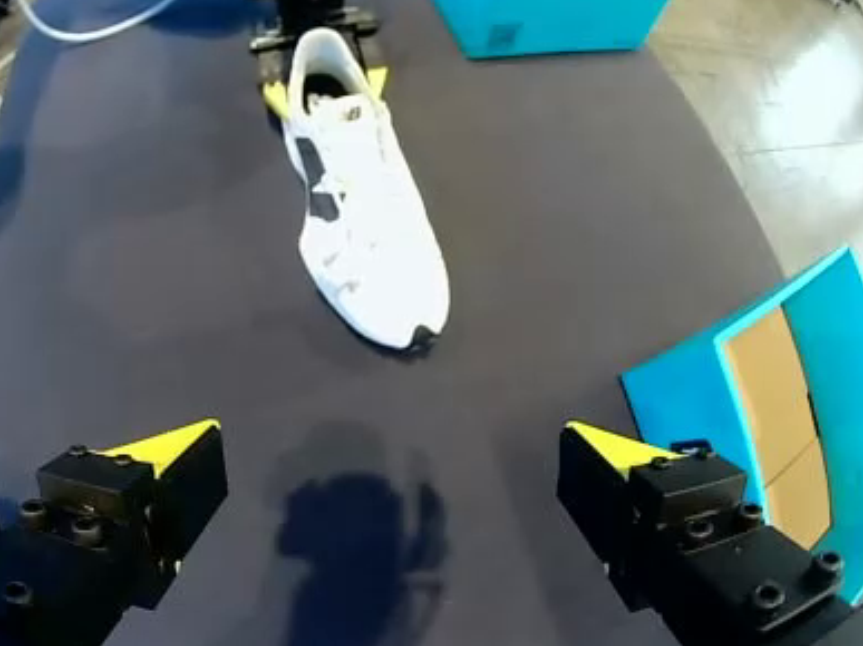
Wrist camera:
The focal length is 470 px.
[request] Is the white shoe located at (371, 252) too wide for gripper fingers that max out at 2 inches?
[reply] Yes.
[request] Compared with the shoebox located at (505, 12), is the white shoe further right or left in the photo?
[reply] Left.
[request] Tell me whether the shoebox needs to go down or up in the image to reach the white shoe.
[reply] Down.
